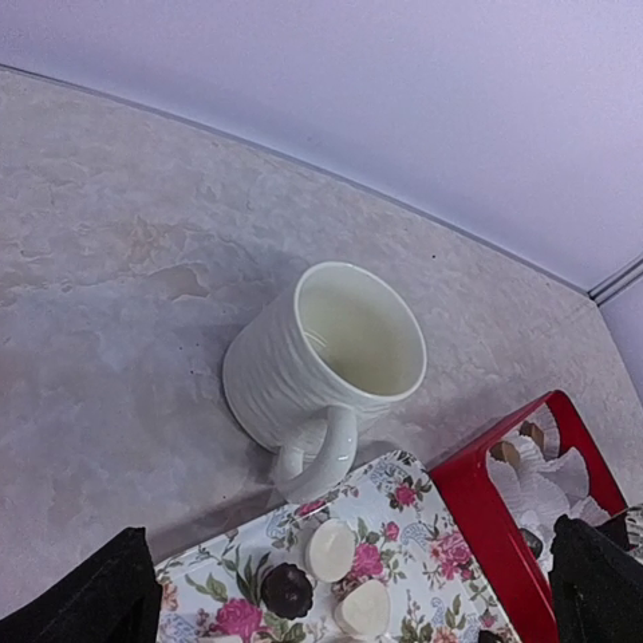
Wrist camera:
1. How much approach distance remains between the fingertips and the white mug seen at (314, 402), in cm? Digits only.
13
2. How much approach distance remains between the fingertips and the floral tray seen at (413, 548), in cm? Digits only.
13
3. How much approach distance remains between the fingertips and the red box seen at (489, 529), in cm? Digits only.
14
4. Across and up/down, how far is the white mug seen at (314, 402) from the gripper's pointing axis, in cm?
2 to the left / 5 down
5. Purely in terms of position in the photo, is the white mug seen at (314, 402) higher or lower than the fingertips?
higher
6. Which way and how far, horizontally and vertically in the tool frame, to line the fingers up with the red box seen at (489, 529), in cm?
10 to the right / 17 down
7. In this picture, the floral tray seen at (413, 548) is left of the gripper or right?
right
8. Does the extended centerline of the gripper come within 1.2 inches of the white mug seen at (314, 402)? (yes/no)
no
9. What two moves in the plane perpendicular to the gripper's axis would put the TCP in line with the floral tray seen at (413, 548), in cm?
4 to the right / 18 down
